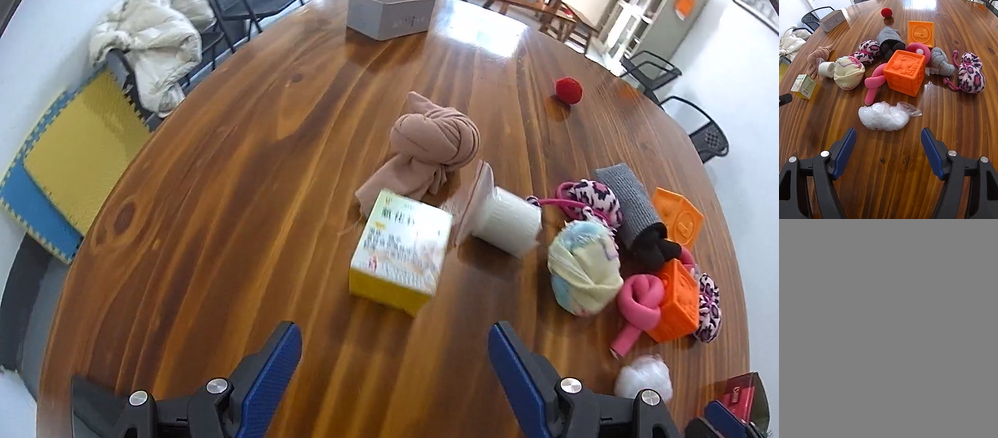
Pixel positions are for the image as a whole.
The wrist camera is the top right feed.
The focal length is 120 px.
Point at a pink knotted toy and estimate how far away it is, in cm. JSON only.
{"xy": [875, 83], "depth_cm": 19.4}
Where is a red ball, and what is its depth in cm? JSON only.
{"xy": [887, 12], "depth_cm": 34.0}
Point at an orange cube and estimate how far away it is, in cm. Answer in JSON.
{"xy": [905, 72], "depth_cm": 17.3}
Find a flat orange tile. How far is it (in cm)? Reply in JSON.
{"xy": [921, 33], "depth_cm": 20.5}
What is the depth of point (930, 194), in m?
0.13
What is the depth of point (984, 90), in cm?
18.1
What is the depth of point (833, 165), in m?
0.07
